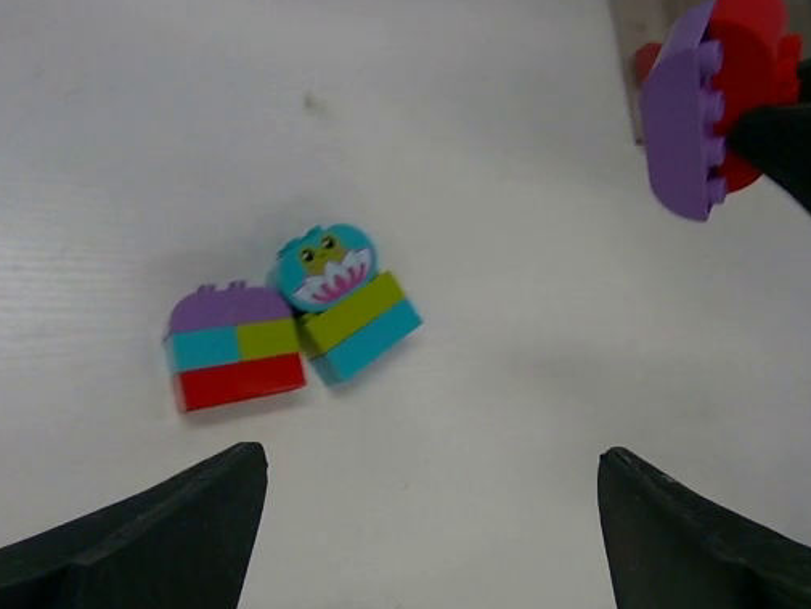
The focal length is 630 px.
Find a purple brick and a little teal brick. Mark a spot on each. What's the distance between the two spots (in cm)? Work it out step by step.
Purple brick: at (683, 108), depth ≈ 19.3 cm
Little teal brick: at (201, 349), depth ≈ 31.0 cm
Offset across the image ≈ 20.7 cm
Depth offset = 31.0 - 19.3 = 11.7 cm
Straight-line distance = sqrt(offset across the image^2 + depth offset^2) = sqrt(20.7^2 + 11.7^2) = 23.8 cm
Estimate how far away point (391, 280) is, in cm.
36.8
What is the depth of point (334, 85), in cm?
39.6
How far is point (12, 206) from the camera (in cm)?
30.2
